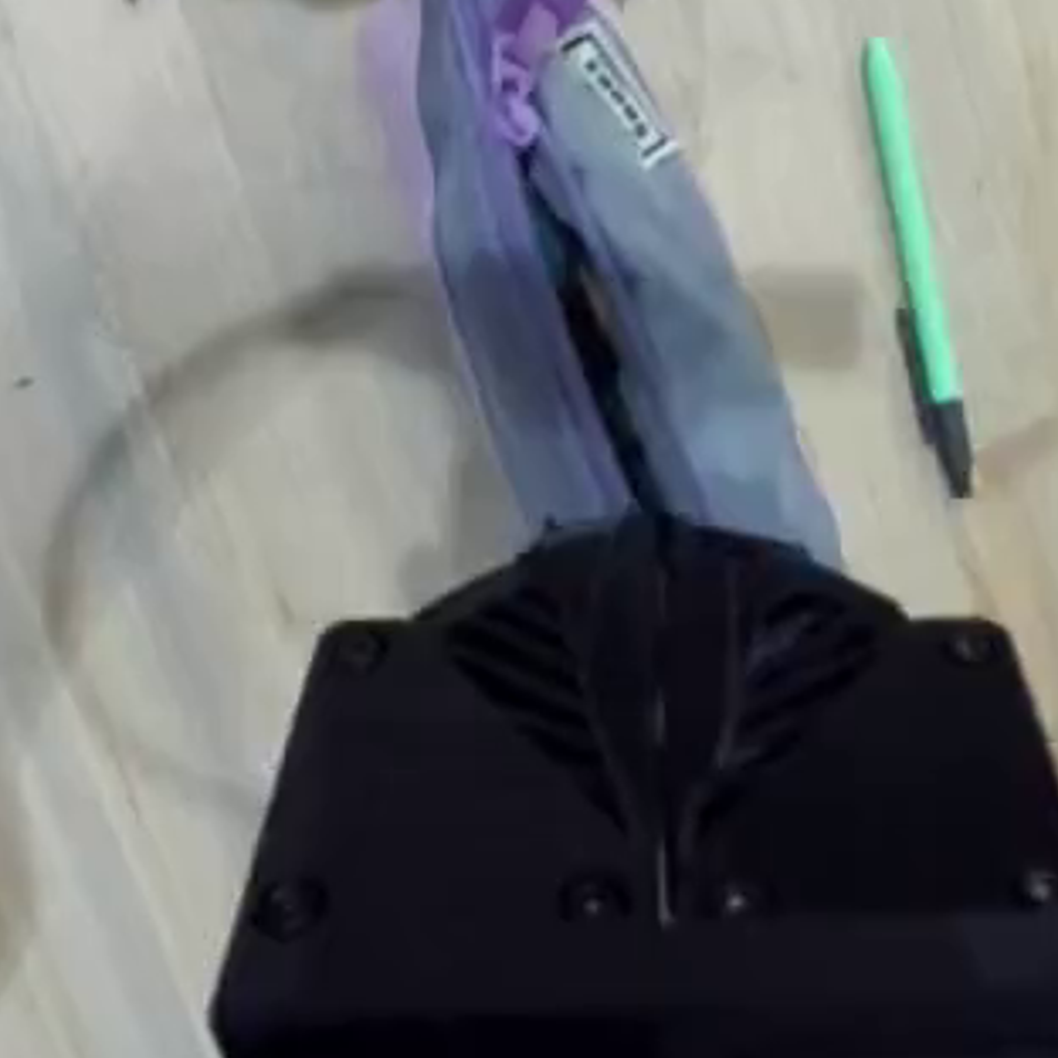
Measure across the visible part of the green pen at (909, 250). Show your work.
Real size: about 14.4 cm
Endpoints: (869, 43), (957, 495)
Size in the image = sqrt((957 - 869)^2 + (495 - 43)^2) = 460 px
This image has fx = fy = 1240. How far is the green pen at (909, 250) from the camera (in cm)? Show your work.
Depth = focal length * real size / size in the image = 1240 * 14.4 / 460 = 38.8 cm
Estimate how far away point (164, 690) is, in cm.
37.8
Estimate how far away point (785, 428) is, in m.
0.336
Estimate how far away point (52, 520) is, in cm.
36.4
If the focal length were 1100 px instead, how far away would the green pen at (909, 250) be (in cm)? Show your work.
Depth = focal length * real size / size in the image = 1100 * 14.4 / 460 = 34.4 cm
